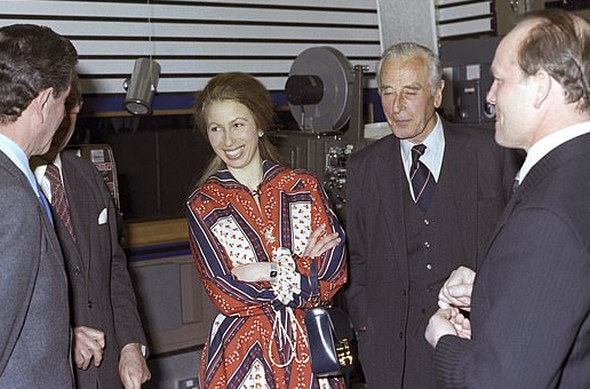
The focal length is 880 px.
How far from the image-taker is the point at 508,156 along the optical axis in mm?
3559

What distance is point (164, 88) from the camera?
624 cm

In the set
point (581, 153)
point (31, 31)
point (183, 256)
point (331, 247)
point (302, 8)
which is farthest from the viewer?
point (302, 8)

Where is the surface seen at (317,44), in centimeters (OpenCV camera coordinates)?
(18, -121, 708)

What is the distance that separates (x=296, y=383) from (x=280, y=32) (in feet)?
13.4

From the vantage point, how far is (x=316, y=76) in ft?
15.7

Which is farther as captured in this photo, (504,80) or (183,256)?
(183,256)

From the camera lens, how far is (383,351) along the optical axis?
3516 mm

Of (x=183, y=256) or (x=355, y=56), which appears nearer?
(x=183, y=256)

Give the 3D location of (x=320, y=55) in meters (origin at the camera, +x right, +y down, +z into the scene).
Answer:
(0.14, -0.76, 4.79)

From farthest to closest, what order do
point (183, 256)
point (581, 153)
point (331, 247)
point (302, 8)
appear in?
1. point (302, 8)
2. point (183, 256)
3. point (331, 247)
4. point (581, 153)

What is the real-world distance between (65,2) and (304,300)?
11.1 ft

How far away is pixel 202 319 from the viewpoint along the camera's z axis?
5231mm

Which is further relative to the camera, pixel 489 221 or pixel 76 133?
pixel 76 133

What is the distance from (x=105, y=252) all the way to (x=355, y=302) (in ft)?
3.59

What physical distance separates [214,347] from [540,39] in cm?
183

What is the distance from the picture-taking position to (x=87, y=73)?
5.93 metres

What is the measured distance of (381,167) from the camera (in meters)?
3.63

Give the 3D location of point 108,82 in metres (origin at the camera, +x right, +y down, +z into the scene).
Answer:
(-1.27, -0.76, 5.99)

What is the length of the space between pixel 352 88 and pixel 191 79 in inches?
79.9

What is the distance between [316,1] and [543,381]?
553 cm

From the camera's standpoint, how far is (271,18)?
22.2ft

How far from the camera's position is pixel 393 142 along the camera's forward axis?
369 cm
